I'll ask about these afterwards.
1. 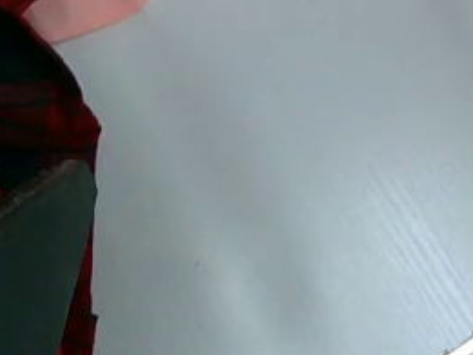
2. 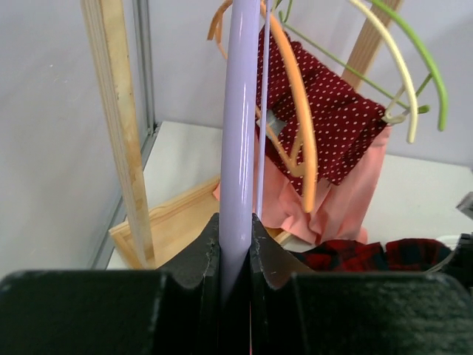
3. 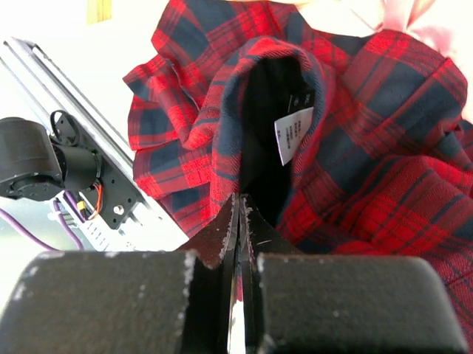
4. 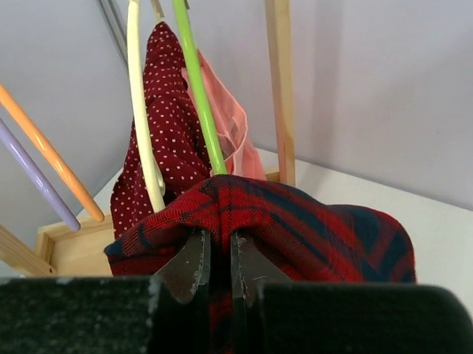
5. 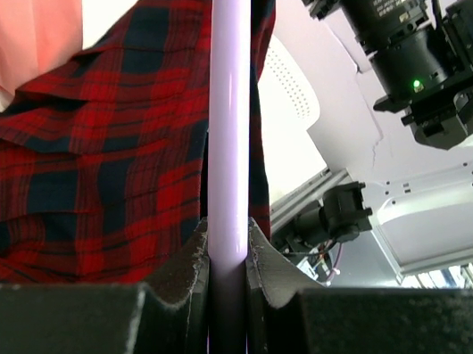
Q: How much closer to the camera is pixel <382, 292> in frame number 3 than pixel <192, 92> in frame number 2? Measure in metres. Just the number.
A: 0.847
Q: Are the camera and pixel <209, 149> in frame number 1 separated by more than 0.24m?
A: yes
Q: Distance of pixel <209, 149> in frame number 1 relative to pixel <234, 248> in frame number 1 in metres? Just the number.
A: 0.053
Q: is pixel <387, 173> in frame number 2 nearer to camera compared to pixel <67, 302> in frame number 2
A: no
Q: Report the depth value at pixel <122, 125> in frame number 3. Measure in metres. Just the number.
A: 0.439
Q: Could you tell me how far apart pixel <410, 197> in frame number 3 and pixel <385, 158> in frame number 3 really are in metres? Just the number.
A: 0.048
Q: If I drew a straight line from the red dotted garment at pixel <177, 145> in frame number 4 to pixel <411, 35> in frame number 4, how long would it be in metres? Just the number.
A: 0.391
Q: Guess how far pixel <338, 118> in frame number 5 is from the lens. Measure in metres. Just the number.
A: 0.891
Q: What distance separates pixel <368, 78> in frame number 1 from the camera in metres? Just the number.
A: 0.386
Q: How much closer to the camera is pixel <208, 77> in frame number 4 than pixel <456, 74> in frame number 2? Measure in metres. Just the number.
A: 0.233
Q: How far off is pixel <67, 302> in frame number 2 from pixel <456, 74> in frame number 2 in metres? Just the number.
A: 1.038
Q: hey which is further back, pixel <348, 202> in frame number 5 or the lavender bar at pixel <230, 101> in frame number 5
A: pixel <348, 202> in frame number 5
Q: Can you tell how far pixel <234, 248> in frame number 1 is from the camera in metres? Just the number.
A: 0.365
